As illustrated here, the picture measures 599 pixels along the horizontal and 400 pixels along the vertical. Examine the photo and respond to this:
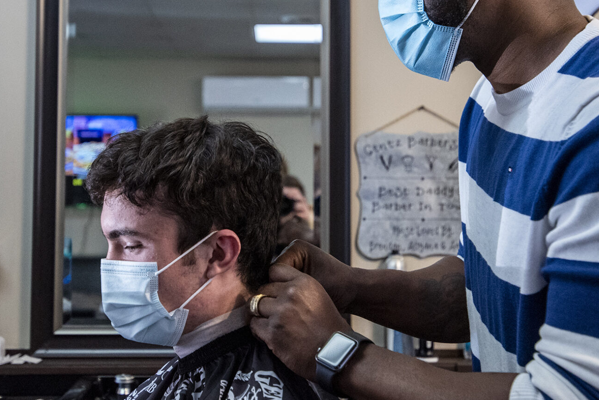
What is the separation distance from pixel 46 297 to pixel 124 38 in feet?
2.88

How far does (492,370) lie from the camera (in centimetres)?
107

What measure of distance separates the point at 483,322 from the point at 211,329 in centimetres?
49

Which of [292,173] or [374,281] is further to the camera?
[292,173]

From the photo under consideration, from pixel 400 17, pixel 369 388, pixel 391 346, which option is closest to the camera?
pixel 369 388

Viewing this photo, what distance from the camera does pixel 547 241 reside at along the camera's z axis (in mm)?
835

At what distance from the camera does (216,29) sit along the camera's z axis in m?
2.45

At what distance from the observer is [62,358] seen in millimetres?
2432

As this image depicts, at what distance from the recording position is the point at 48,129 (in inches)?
96.2

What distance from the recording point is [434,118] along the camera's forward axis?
244 centimetres

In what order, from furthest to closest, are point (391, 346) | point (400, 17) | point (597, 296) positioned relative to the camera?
point (391, 346)
point (400, 17)
point (597, 296)

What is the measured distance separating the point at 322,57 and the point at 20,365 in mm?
1371

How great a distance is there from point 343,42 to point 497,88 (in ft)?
4.60

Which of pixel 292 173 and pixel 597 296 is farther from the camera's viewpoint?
pixel 292 173

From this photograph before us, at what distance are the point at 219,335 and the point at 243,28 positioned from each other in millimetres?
1382

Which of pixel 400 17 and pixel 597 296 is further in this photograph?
pixel 400 17

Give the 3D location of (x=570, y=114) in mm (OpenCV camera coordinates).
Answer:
(322, -102, 851)

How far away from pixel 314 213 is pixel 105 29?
36.1 inches

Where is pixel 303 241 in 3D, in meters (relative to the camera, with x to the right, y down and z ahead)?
(0.01, 0.08, 1.36)

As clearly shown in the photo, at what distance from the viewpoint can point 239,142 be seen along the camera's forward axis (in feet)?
4.32

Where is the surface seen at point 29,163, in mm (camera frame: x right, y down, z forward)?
(-880, -122, 2495)

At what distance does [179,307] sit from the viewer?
4.24 feet

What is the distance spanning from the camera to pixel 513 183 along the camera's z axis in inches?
37.9
